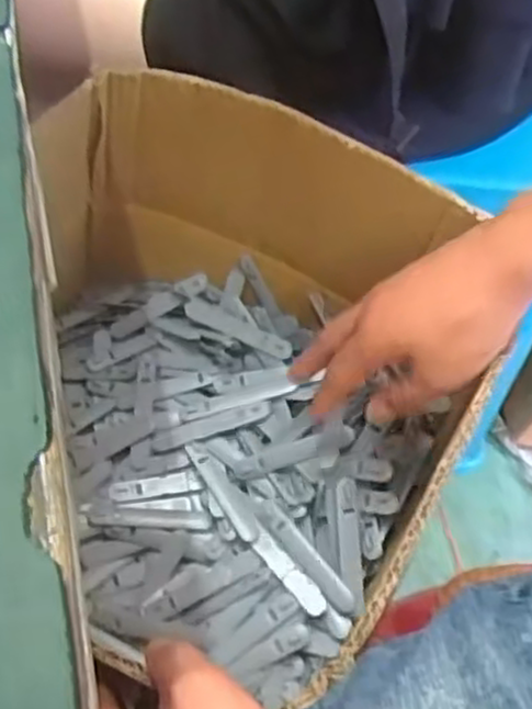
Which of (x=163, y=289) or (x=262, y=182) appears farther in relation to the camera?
(x=163, y=289)

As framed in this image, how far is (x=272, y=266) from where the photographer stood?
649 mm

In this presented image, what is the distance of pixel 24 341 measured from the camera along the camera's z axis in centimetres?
20.6

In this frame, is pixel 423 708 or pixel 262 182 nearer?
pixel 423 708

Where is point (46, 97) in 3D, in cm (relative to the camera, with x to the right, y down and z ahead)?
(-19.6, -23.0, 70.3)

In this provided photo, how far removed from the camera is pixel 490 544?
101.5 cm

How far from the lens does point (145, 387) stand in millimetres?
661

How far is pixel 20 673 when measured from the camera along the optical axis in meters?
0.169

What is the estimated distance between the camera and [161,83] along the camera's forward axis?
1.758 ft

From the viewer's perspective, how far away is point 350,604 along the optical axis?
570 millimetres

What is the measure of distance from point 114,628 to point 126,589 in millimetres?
32

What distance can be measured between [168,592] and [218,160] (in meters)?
0.315

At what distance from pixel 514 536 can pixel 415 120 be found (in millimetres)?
610

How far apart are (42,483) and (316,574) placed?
0.419 meters

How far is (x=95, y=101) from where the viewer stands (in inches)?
21.13

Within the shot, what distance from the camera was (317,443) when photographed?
0.597 m

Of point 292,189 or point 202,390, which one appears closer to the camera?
point 292,189

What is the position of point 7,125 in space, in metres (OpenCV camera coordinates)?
(-0.080, -0.071, 0.242)

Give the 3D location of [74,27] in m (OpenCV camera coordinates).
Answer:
(-0.152, -0.258, 0.622)

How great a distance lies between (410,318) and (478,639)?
0.176 meters

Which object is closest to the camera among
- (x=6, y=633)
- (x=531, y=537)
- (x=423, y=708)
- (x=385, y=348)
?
(x=6, y=633)

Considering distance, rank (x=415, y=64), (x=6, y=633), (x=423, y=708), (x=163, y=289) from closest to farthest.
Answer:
1. (x=6, y=633)
2. (x=423, y=708)
3. (x=415, y=64)
4. (x=163, y=289)

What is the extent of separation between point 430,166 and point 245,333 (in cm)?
20.5
